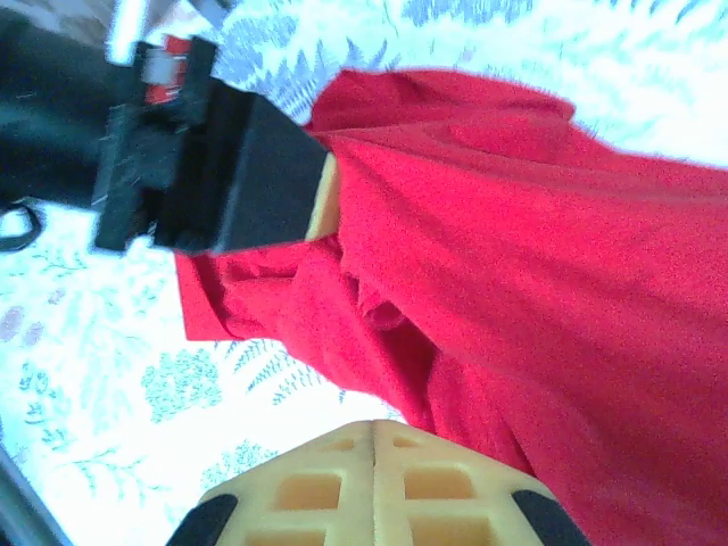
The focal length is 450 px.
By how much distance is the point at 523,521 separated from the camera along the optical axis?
56mm

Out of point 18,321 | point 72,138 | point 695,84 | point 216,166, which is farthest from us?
point 18,321

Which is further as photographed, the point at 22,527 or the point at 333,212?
the point at 22,527

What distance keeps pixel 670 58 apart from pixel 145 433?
42.2cm

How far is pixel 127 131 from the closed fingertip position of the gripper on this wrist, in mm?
102

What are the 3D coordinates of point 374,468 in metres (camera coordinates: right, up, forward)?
(0.001, -0.031, 0.070)

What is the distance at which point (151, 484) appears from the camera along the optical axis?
281 mm

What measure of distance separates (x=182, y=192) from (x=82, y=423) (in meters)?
0.260

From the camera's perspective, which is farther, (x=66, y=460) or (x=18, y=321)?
(x=18, y=321)

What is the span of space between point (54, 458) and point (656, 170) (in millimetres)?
433

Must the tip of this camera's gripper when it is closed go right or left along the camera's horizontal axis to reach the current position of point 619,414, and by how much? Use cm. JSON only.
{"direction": "right", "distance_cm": 10.4}

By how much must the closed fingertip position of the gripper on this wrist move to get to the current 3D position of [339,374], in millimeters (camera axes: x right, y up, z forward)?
(-15, -14, 125)

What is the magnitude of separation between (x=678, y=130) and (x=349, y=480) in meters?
0.287

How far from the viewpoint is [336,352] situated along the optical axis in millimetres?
210

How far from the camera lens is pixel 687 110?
25.9 centimetres

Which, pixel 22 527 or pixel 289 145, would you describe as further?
pixel 22 527

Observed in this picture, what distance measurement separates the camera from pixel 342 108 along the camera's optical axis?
0.999 feet

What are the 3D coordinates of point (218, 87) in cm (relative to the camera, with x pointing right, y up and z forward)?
(-5.1, 6.4, 15.1)

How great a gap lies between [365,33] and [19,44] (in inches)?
12.71

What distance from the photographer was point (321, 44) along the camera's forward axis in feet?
1.354

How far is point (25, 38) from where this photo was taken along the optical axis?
131 millimetres

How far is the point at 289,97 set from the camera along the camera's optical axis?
1.300 ft

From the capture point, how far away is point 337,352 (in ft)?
0.688

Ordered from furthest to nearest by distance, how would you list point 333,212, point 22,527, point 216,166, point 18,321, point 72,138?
point 18,321, point 22,527, point 333,212, point 216,166, point 72,138

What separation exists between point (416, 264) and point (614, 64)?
229 millimetres

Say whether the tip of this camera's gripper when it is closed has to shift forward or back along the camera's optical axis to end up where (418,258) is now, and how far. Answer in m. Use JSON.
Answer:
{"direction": "forward", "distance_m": 0.082}

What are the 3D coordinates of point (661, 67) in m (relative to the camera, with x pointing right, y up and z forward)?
(0.186, 0.129, 0.277)
